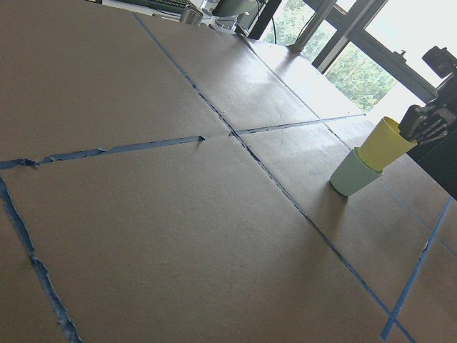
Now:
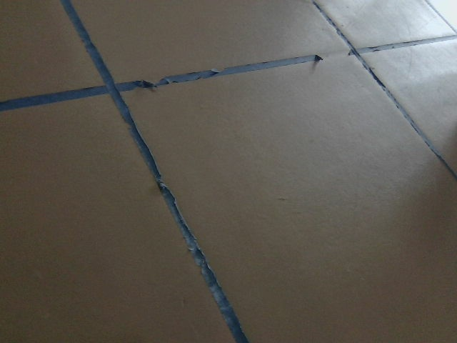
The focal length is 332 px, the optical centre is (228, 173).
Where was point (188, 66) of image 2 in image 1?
[74, 145]
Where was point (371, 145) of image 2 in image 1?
[248, 210]
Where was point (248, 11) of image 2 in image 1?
[138, 98]
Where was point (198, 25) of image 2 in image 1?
[88, 110]
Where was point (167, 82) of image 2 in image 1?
[51, 160]
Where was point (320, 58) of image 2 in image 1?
[203, 139]
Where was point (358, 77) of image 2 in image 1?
[237, 154]
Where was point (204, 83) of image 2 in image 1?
[90, 161]
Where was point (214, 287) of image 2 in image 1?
out of view
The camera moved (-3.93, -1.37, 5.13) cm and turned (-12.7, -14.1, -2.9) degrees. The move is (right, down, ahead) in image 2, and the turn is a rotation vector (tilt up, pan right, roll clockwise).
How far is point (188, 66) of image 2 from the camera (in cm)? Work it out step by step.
Same point in image 1: (74, 145)
Lens distortion: small
With the camera's turn undone = (74, 145) rotated by (12.7, 14.1, 2.9) degrees = (164, 68)
Parallax in x = 164 - 188 = -24 px
Pixels from centre = 164 - 228 = -64 px
Depth = (focal length * move right - pixels from centre * move ahead) / parallax = (332 * (-3.93) - (-64) * 5.13) / (-24) = (-1304.76 - (-328.32)) / (-24) = -976.44 / (-24) = 40.7 cm
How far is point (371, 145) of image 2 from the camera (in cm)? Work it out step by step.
Same point in image 1: (248, 210)
Lens distortion: small
With the camera's turn undone = (248, 210) rotated by (12.7, 14.1, 2.9) degrees = (333, 139)
Parallax in x = 333 - 371 = -38 px
Pixels from centre = 333 - 228 = 105 px
Depth = (focal length * move right - pixels from centre * move ahead) / parallax = (332 * (-3.93) - 105 * 5.13) / (-38) = (-1304.76 - 538.65) / (-38) = -1843.41 / (-38) = 48.5 cm
